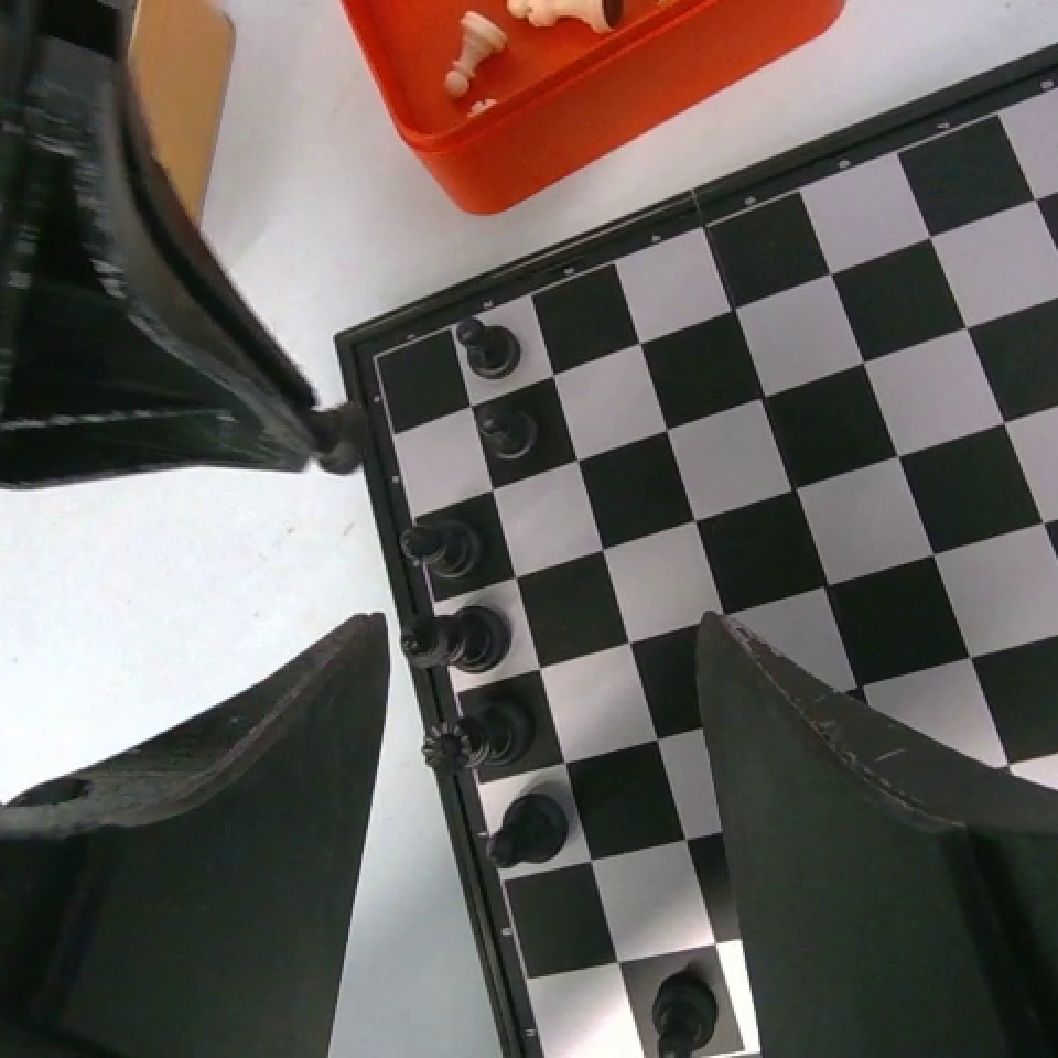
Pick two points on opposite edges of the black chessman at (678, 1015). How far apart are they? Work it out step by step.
Physical size: about 2.2 cm
Edges: (653, 1015), (717, 1015)
Size in the image = 717 - 653 = 64 px
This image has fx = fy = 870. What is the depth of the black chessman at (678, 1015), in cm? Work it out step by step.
Distance from the camera = focal length * physical size / size in the image = 870 * 2.2 / 64 = 29.9 cm
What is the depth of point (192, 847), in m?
0.07
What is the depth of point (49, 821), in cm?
6.2
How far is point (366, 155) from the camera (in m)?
0.39
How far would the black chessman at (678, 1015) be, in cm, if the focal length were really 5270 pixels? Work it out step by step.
Distance from the camera = focal length * physical size / size in the image = 5270 * 2.2 / 64 = 181.2 cm
